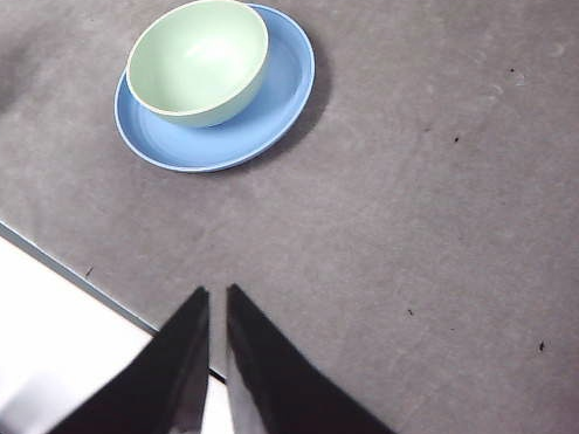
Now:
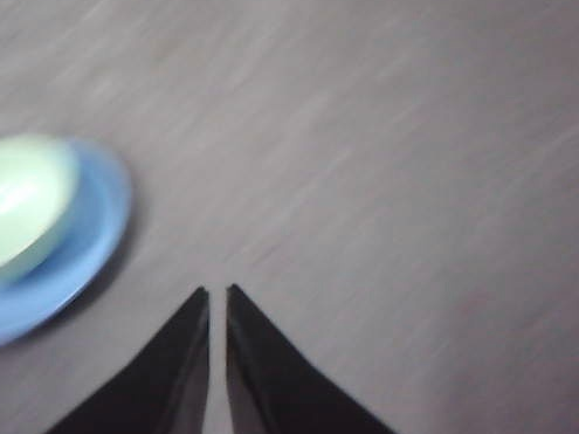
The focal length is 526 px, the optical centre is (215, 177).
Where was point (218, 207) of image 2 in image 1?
[411, 81]
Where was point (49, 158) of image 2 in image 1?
[252, 16]
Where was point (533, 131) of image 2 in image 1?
out of view
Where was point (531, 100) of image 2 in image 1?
out of view
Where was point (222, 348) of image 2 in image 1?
[402, 213]
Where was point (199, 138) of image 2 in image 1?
[398, 7]
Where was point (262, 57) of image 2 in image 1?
out of view
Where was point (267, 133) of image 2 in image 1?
[476, 7]
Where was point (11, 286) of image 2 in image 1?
[210, 131]
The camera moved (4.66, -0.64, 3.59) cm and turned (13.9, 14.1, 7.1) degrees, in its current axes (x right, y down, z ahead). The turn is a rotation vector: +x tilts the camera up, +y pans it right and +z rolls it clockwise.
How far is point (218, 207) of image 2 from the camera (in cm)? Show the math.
Match in image 1: (411, 81)
Lens distortion: small
With the camera's turn undone = (411, 81) rotated by (-13.9, -14.1, -7.1) degrees = (266, 198)
Disparity in x = 266 - 218 = 48 px
Pixels from centre = 266 - 215 = 51 px
Depth = (focal length * move right - pixels from centre * move ahead) / disparity = (526 * 4.66 - 51 * 3.59) / 48 = (2451.16 - 183.09) / 48 = 2268.07 / 48 = 47.3 cm
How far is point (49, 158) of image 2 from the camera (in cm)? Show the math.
Match in image 1: (252, 16)
Lens distortion: small
With the camera's turn undone = (252, 16) rotated by (-13.9, -14.1, -7.1) degrees = (110, 152)
Disparity in x = 110 - 49 = 61 px
Pixels from centre = 110 - 215 = -105 px
Depth = (focal length * move right - pixels from centre * move ahead) / disparity = (526 * 4.66 - (-105) * 3.59) / 61 = (2451.16 - (-376.95)) / 61 = 2828.11 / 61 = 46.4 cm
